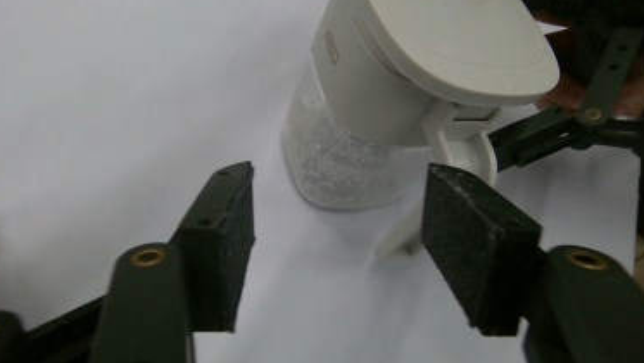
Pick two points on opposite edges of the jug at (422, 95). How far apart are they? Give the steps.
Real size ≈ 10.5 cm
Opposite edges: (296, 95), (544, 95)
Size in pixels = 544 - 296 = 248 px
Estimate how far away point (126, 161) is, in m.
0.196
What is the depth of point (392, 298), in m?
0.199
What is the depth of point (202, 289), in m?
0.077
